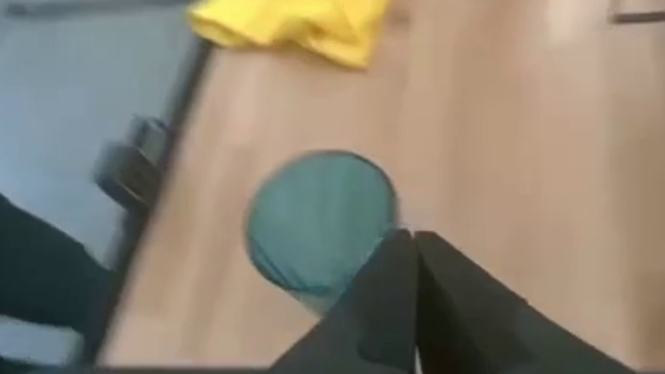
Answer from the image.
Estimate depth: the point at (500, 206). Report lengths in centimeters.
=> 45.5 cm.
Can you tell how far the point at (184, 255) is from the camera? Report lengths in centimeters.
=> 50.2 cm.
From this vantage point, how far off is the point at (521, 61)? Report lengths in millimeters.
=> 539 mm.
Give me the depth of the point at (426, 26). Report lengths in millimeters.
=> 599 mm.
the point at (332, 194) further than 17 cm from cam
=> Yes.
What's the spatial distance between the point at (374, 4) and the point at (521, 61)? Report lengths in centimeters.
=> 18.0 cm.
